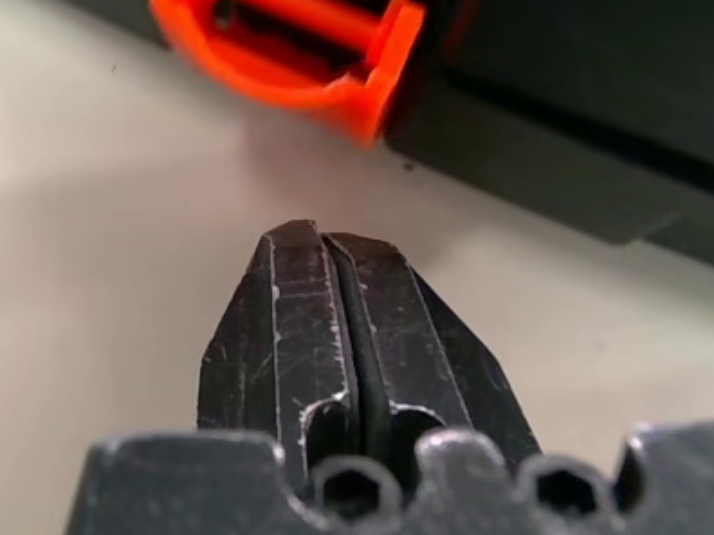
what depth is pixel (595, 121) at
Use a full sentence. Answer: The estimated depth of pixel (595, 121) from the camera is 8.3 centimeters.
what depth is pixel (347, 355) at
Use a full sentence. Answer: The estimated depth of pixel (347, 355) from the camera is 6.7 centimeters.
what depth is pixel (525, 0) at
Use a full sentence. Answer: The estimated depth of pixel (525, 0) from the camera is 7.3 centimeters.
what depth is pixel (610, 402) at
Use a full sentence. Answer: The estimated depth of pixel (610, 402) from the camera is 10.7 centimeters.
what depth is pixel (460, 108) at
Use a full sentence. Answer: The estimated depth of pixel (460, 108) from the camera is 8.9 centimeters.
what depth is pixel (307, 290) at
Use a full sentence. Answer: The estimated depth of pixel (307, 290) from the camera is 7.4 centimeters.
